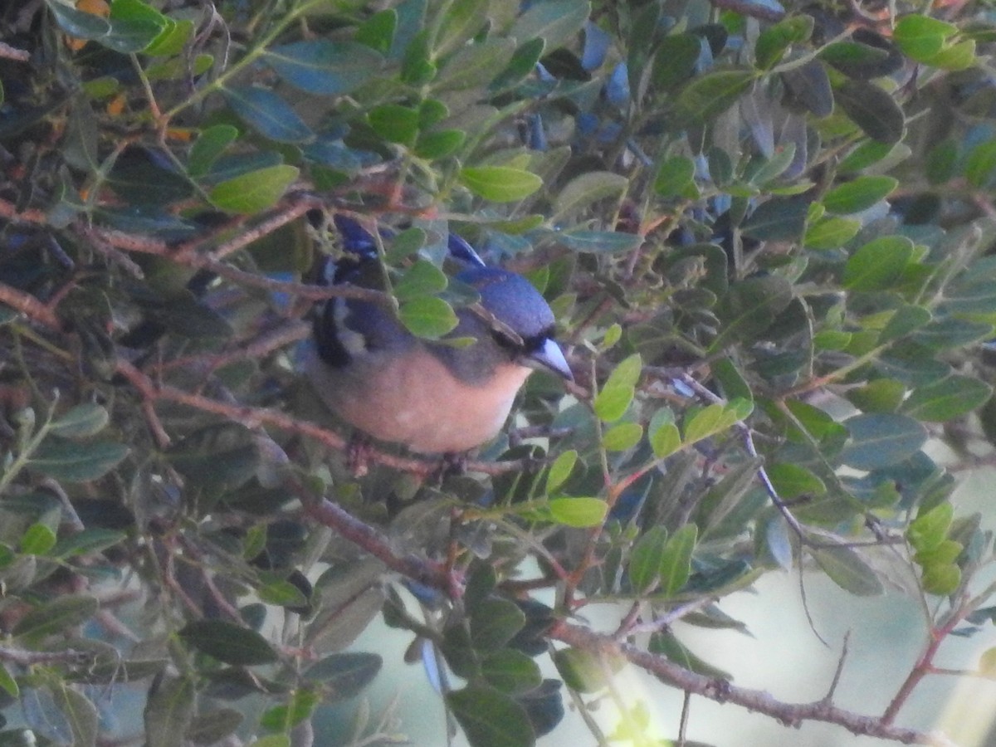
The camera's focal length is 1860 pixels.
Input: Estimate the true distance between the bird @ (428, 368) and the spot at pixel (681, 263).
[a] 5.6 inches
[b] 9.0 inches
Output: [a] 5.6 inches
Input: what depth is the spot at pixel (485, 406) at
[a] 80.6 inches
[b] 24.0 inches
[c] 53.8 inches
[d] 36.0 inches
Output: [b] 24.0 inches
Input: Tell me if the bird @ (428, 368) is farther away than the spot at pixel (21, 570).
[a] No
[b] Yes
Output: [b] Yes
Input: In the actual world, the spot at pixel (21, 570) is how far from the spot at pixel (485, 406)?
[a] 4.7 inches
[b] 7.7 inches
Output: [b] 7.7 inches
